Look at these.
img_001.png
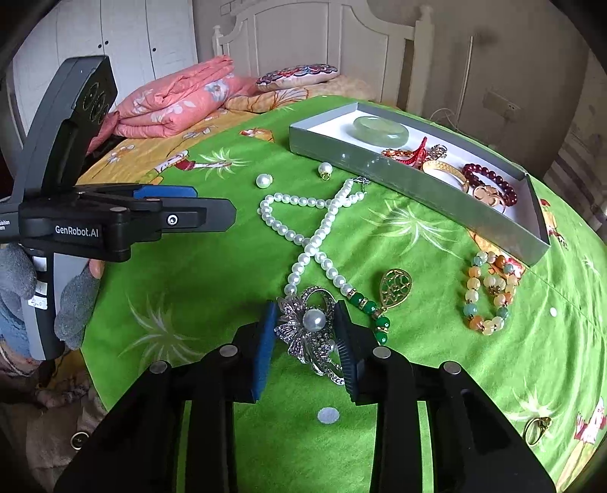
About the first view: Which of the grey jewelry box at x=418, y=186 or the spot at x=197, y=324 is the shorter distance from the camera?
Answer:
spot at x=197, y=324
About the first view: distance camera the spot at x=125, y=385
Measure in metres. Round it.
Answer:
0.10
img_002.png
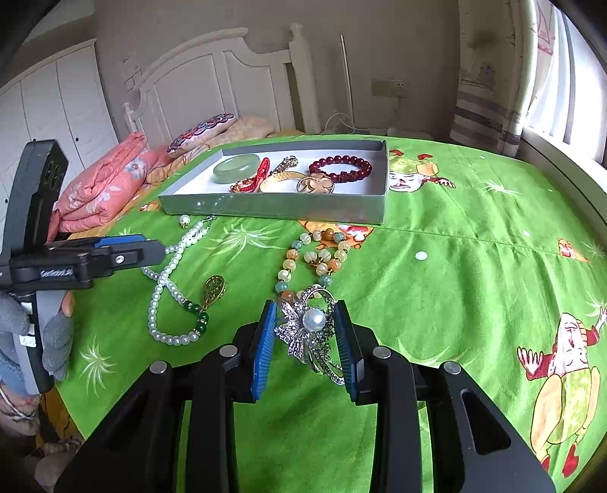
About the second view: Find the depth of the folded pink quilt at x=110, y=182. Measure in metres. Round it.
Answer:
0.77
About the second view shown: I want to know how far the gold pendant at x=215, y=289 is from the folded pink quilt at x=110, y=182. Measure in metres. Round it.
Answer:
1.08
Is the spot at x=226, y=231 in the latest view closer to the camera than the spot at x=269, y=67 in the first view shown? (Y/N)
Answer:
Y.
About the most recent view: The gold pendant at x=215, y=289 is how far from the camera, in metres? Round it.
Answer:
0.18
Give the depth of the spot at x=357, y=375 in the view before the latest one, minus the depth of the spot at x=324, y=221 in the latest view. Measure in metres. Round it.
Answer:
-0.16
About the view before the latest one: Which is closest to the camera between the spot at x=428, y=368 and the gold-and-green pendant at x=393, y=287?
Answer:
spot at x=428, y=368
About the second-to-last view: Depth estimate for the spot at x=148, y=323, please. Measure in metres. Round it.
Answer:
0.13
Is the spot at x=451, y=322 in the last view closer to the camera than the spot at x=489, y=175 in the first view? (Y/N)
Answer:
Y.
